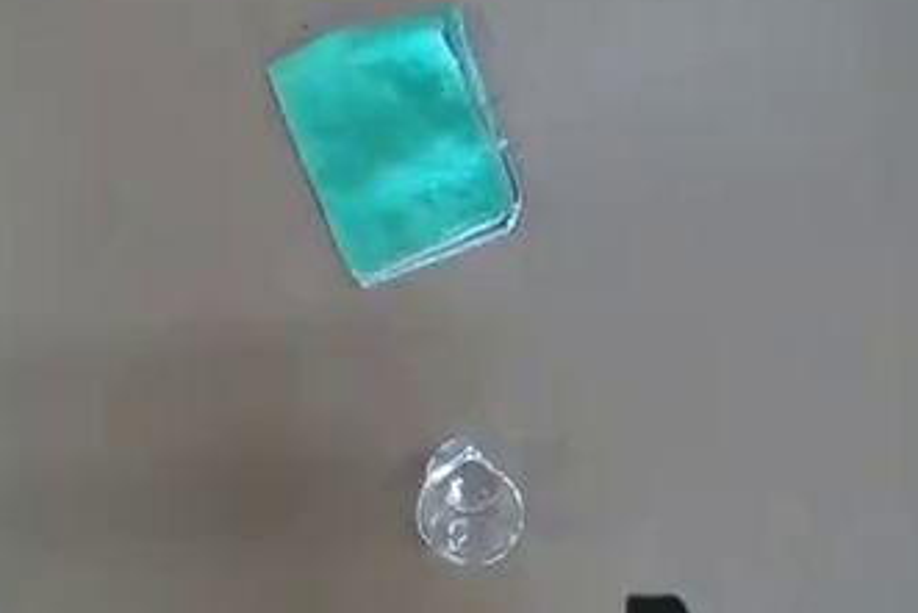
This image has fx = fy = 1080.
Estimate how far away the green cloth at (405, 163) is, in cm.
64.3
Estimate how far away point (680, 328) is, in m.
0.653
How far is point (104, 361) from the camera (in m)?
0.678
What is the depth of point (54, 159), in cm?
67.1
